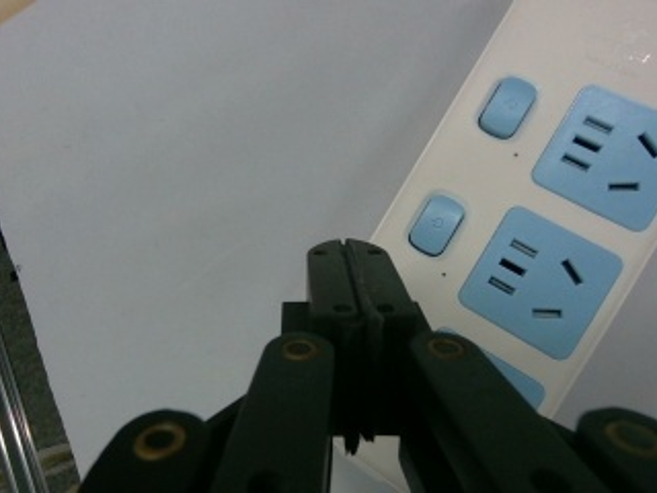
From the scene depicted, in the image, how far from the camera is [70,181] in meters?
0.201

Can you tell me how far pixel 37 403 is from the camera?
95.9 cm

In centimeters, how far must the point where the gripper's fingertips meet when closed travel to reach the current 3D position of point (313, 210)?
6.9

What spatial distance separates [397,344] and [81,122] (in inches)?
7.69

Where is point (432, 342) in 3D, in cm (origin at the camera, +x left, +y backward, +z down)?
(-1.7, -7.5, 1.6)

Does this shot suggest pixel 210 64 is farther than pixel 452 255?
Yes

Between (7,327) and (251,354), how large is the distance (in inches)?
43.69

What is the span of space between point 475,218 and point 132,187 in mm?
145

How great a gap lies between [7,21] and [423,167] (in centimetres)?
23.2

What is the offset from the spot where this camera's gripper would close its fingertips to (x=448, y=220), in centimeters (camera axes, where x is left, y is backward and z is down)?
(-3.2, -2.2, -1.5)

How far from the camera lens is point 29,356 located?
0.980 m

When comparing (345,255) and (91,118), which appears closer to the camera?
(345,255)

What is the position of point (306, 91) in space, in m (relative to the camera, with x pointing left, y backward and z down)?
(0.009, -0.185, -0.065)

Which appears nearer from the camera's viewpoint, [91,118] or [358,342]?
[358,342]

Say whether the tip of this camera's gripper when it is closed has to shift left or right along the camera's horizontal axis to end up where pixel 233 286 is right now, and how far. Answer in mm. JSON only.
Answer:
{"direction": "left", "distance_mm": 43}

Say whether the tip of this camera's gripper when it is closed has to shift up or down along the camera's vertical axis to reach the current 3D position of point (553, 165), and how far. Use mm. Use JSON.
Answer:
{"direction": "up", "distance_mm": 32}

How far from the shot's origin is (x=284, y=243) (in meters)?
0.178

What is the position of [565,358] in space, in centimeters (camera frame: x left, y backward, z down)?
(-6.6, -12.7, 3.1)

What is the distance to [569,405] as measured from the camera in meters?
0.152

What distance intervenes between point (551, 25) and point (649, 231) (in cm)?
6.8

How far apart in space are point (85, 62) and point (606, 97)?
0.714 feet

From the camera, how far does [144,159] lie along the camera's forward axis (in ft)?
0.642

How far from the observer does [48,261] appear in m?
0.198

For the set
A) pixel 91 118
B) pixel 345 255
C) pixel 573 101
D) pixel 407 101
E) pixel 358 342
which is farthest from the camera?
pixel 91 118

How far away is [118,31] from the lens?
0.682 feet

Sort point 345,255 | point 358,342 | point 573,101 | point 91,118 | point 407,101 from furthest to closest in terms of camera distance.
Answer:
point 91,118
point 407,101
point 573,101
point 345,255
point 358,342

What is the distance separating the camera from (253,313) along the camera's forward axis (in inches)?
6.96
